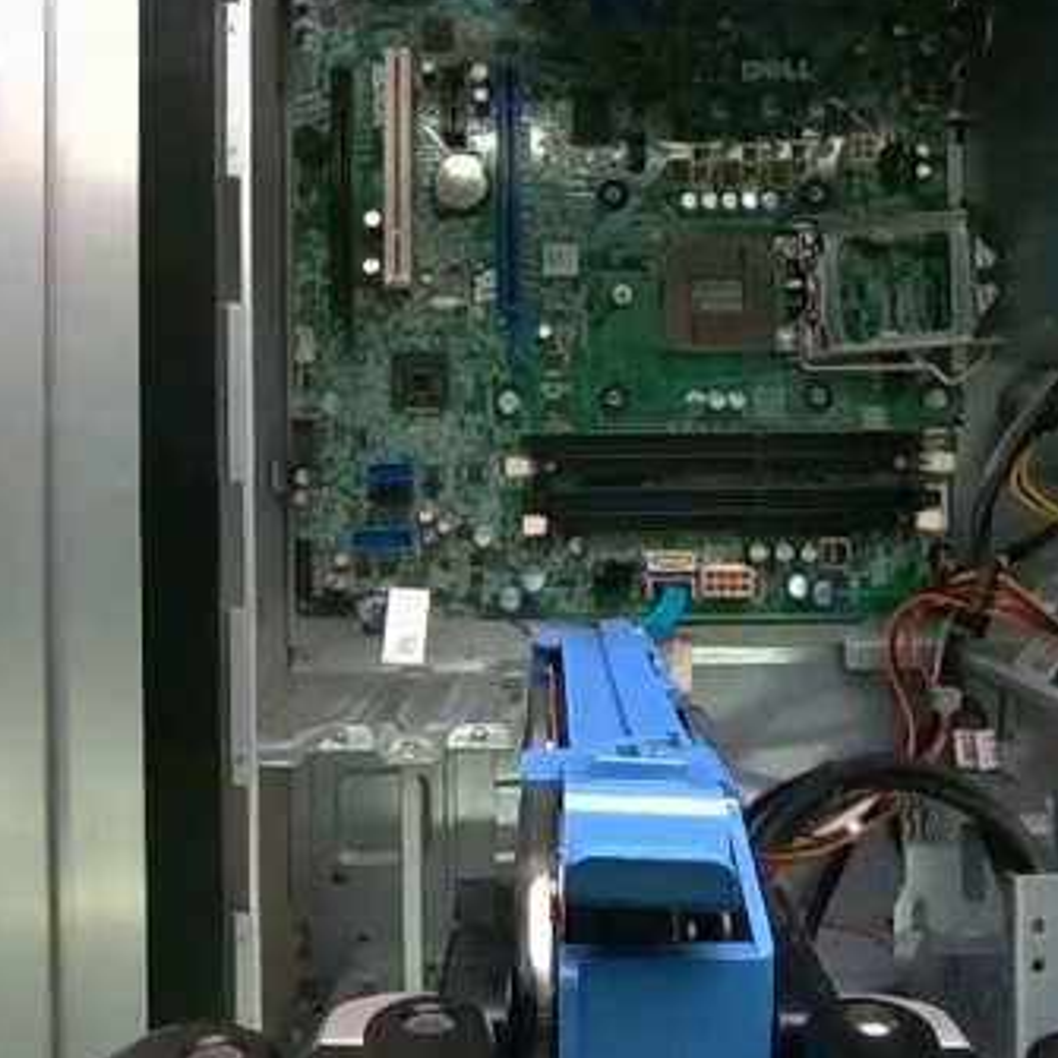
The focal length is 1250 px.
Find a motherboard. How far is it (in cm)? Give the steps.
Position in the image: (636, 276)
Edges: (296, 289), (975, 293)
Size in pixels = √((975 − 296)² + (293 − 289)²) = 679 px
True size ≈ 24.3 cm
Distance from the camera = focal length × true size ÷ size in pixels = 1250 × 24.3 ÷ 679 = 44.7 cm
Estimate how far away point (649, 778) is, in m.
0.137
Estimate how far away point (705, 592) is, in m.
0.448
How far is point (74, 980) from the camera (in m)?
0.480
